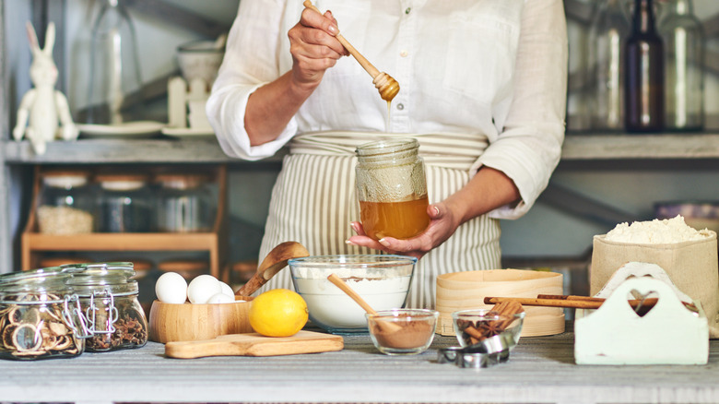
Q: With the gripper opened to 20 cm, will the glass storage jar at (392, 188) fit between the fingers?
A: yes
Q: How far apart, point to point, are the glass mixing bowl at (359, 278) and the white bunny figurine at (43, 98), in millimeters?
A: 1195 mm
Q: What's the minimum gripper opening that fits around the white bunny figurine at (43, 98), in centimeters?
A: 8.9 cm, roughly.
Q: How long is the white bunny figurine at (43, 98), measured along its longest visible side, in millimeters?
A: My estimate is 261 mm.
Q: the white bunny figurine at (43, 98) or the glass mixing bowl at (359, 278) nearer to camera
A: The glass mixing bowl is closest.
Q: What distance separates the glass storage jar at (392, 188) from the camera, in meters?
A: 1.508 m, roughly.
